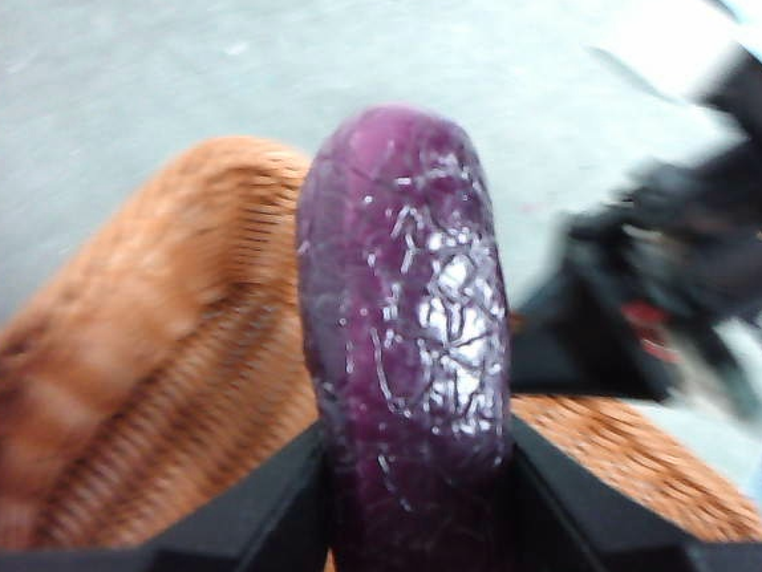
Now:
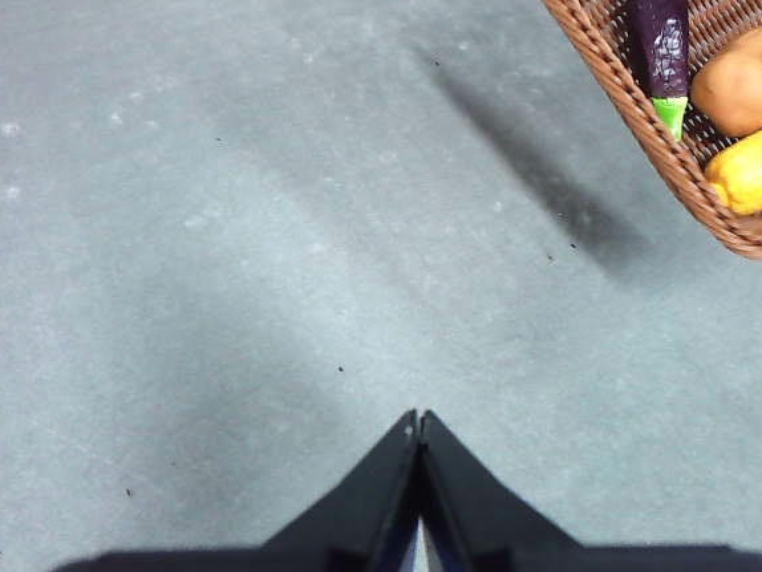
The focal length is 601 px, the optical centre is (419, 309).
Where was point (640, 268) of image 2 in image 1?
hidden
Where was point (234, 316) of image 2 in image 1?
out of view
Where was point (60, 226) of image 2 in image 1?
out of view
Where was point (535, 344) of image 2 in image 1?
hidden
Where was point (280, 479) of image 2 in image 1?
out of view
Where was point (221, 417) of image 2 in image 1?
out of view
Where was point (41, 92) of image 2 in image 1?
out of view
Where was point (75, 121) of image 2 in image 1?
out of view
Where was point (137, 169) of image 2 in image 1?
out of view
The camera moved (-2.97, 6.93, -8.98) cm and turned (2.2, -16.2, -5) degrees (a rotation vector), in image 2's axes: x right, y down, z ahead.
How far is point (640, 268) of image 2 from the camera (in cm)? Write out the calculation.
In image 1: hidden, so can't triangulate
Depth by eye: about 48.4 cm
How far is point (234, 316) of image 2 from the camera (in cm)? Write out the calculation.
In image 1: out of view, so can't triangulate
Depth by eye: about 43.0 cm
